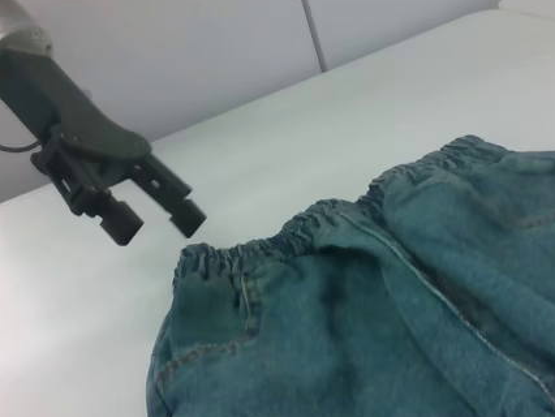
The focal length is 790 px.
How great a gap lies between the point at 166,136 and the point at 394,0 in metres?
0.285

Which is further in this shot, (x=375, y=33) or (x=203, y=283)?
(x=375, y=33)

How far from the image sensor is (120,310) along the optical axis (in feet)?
1.802

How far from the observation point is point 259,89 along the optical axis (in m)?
0.858

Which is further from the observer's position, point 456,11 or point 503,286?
point 456,11

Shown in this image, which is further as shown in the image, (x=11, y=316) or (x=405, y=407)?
(x=11, y=316)

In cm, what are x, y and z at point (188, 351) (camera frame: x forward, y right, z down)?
(45.0, -5.1, 8.2)

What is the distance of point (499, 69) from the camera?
2.353ft

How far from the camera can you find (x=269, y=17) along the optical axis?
32.62 inches

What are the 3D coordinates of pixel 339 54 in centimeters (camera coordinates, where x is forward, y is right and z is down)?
(87.1, 6.7, -16.8)

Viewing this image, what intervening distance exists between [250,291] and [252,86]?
40.8cm

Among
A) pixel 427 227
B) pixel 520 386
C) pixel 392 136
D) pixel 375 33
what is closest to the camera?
pixel 520 386

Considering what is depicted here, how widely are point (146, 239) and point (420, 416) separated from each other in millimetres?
328

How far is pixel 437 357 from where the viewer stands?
1.273ft

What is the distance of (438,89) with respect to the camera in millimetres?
722

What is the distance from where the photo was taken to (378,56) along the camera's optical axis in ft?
2.829

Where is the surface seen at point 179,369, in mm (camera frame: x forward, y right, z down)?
(438, -55, 90)

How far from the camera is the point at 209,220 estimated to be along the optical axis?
62.9 centimetres

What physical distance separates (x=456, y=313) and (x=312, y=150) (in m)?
0.312

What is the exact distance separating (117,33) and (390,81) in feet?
0.892

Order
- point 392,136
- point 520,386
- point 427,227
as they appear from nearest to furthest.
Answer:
1. point 520,386
2. point 427,227
3. point 392,136

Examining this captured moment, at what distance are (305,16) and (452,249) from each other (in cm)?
45.6

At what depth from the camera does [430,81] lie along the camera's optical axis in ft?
2.446
